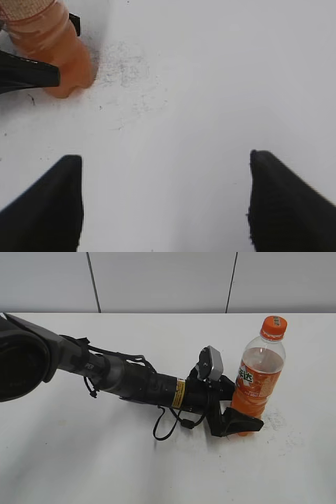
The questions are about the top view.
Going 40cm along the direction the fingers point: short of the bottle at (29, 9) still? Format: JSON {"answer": false}
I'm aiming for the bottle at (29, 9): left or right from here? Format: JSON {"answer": "left"}
